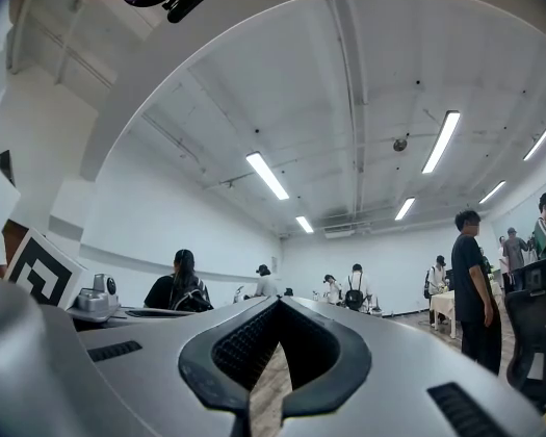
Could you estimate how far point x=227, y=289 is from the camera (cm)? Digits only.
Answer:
308.1
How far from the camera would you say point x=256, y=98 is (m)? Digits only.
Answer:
1.674
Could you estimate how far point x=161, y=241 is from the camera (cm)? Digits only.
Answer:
201.5
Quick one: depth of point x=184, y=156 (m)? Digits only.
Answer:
2.197
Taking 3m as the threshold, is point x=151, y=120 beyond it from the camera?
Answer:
nope
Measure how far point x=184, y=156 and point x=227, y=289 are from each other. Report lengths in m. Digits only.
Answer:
2.642
